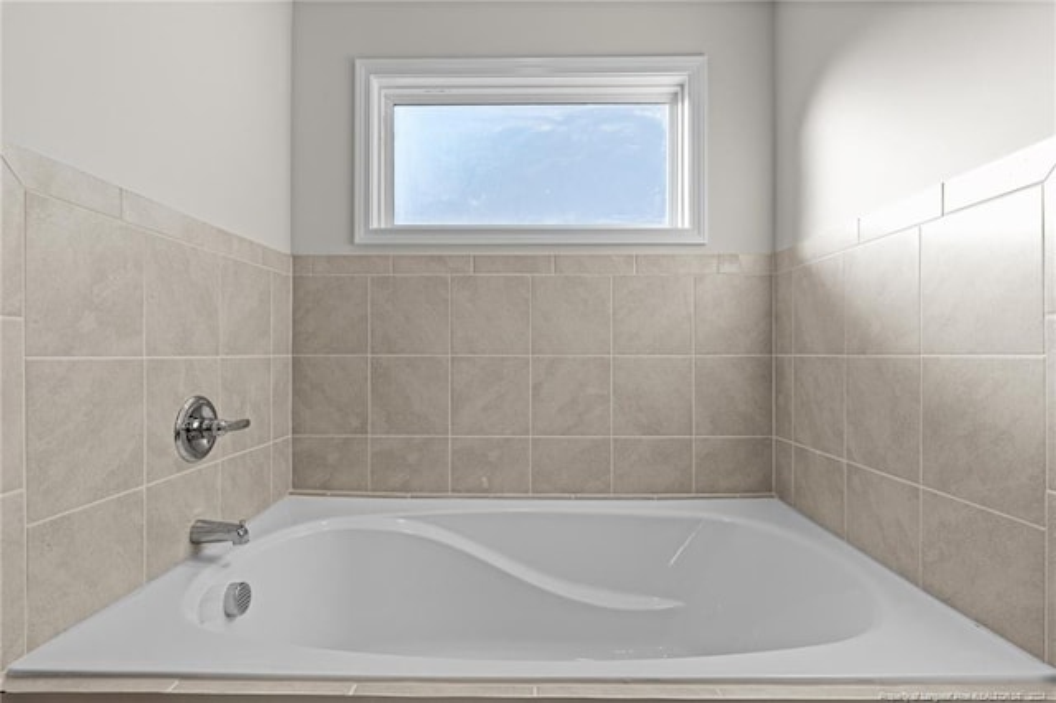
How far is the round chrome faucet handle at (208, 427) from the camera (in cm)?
150.8
